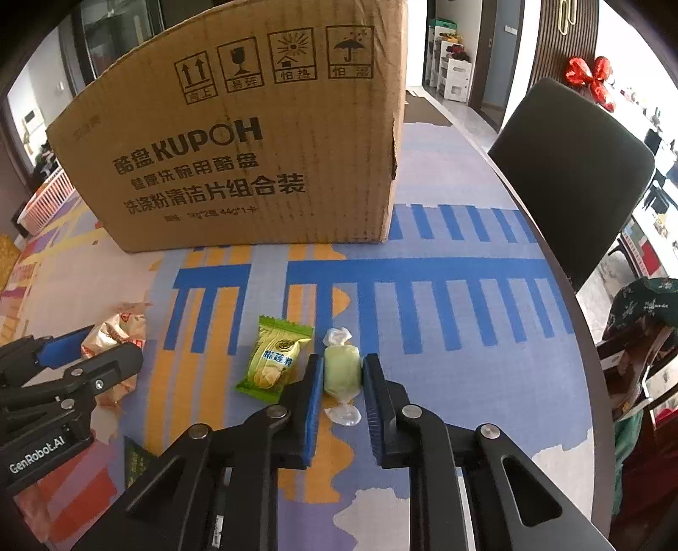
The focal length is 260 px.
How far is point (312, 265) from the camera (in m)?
0.163
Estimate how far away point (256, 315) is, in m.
0.147
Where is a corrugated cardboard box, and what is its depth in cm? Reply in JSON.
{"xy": [253, 123], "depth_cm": 9.3}
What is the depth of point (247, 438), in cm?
6.3
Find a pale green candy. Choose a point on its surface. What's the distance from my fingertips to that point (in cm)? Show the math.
Where the fingertips would meet: at (345, 364), depth ≈ 12.9 cm
Pale green candy: at (342, 370), depth ≈ 11.8 cm
Forward = object depth − fingertip depth = 11.8 − 12.9 = -1.1 cm
Right of the fingertips ≈ -0.1 cm
Down from the fingertips ≈ 0.0 cm
Distance = √(forward² + right² + down²) = √((-1.1)² + (-0.1)² + 0.0²) = 1.1 cm
